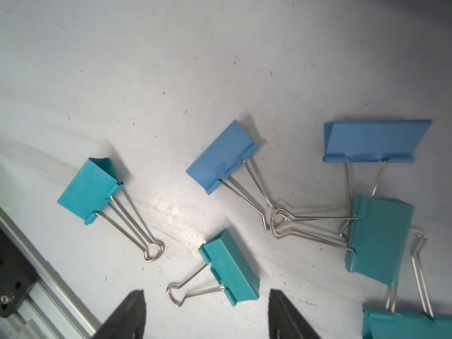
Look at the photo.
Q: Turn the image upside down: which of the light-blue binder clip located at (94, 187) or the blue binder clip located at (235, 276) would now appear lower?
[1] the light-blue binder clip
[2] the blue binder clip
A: 1
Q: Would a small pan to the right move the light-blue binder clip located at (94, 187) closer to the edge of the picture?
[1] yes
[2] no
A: 1
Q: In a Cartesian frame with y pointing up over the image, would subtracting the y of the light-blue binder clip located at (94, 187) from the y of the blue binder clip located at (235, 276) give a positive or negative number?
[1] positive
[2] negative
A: 2
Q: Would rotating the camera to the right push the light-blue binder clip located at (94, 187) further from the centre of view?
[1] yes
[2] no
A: 1
